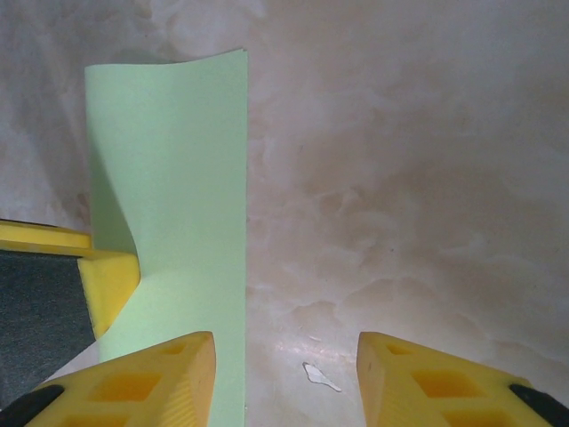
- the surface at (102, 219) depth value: 20.7 cm
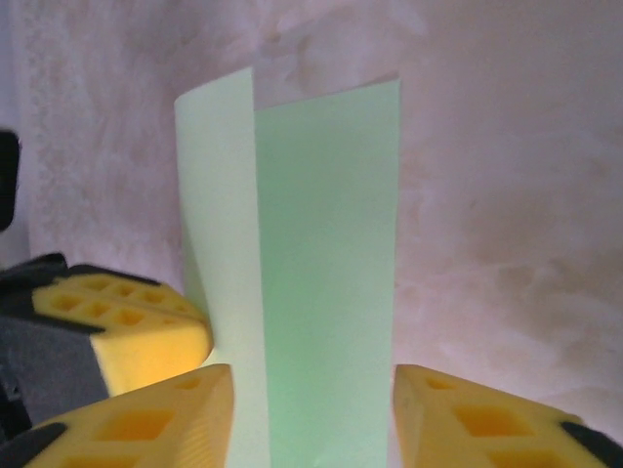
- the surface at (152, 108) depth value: 25.2 cm
